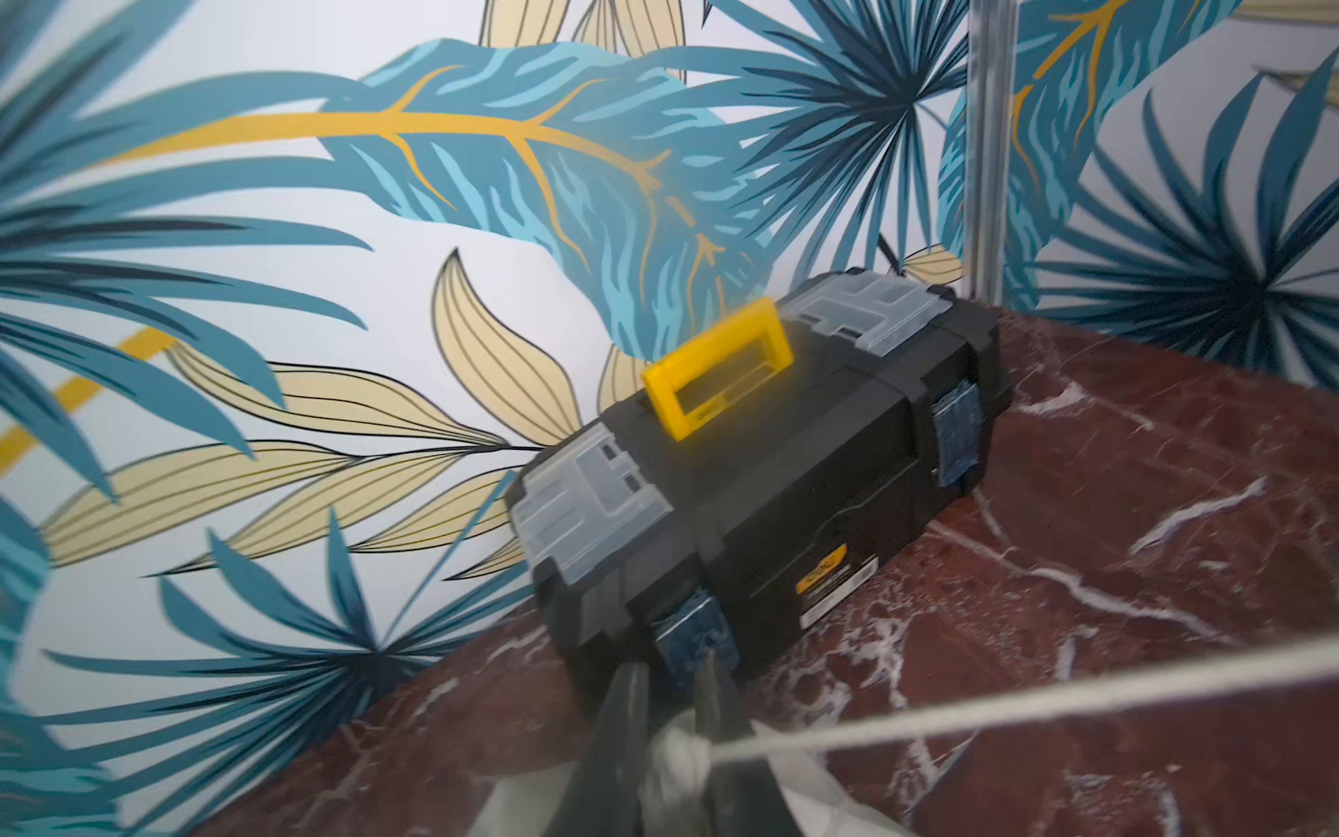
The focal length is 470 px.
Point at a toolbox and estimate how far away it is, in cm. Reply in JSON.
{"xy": [713, 513], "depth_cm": 30.3}
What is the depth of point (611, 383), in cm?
49.8
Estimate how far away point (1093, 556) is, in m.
0.38
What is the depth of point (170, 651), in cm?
39.5
